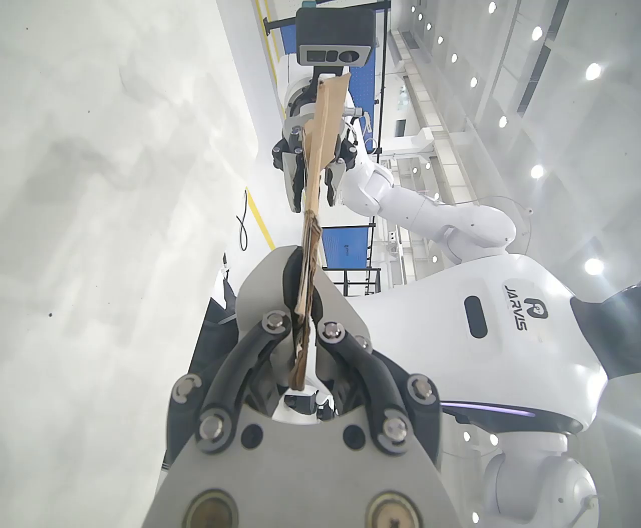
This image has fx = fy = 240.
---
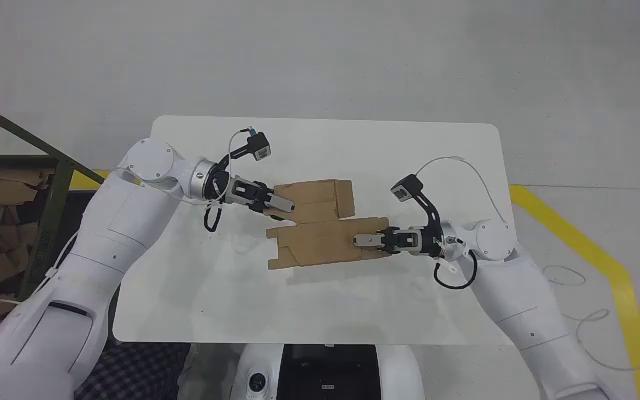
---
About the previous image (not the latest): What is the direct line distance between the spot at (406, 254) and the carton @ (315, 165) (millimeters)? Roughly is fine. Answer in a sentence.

The Euclidean distance from the spot at (406, 254) to the carton @ (315, 165) measures 5784 mm.

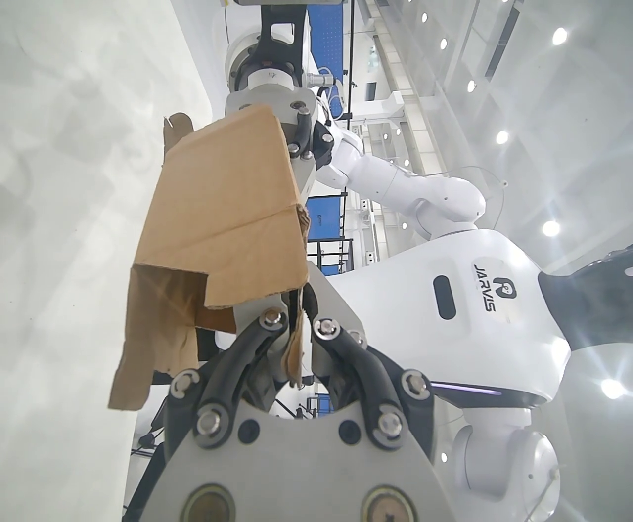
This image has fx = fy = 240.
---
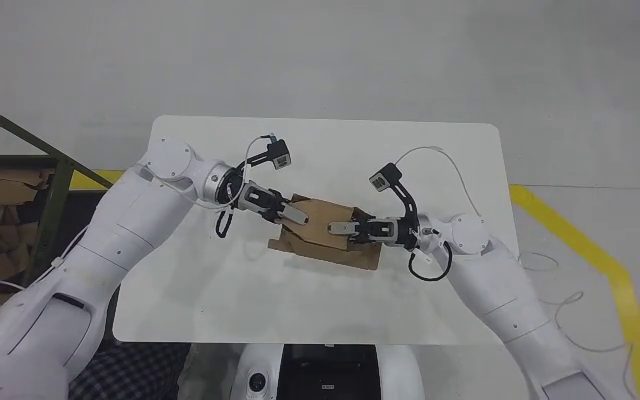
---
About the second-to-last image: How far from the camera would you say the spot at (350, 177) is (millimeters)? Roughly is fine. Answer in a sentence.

The estimated depth of the spot at (350, 177) from the camera is 524 mm.

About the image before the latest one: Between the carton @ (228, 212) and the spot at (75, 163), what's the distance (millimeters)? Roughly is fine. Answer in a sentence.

The straight-line distance between the carton @ (228, 212) and the spot at (75, 163) is 267 mm.

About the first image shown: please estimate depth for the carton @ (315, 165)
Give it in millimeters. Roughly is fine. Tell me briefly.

The carton @ (315, 165) appears at a camera distance of 118 mm.

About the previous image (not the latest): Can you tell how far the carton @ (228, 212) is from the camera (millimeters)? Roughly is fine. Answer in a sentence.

The z-distance from the camera to the carton @ (228, 212) is 98 mm.

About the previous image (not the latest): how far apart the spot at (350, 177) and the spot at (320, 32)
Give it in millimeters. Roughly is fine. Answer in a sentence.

The real-world distance between the spot at (350, 177) and the spot at (320, 32) is approximately 2688 mm.

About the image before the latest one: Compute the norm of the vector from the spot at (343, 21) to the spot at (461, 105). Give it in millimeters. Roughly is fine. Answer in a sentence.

The distance from the spot at (343, 21) to the spot at (461, 105) is 3460 mm.

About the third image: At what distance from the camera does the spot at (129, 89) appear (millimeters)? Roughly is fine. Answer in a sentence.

The picture puts the spot at (129, 89) at a depth of 308 mm.

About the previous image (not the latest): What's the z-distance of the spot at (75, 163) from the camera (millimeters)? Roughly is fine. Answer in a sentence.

Measured from the camera, the spot at (75, 163) is 236 mm away.

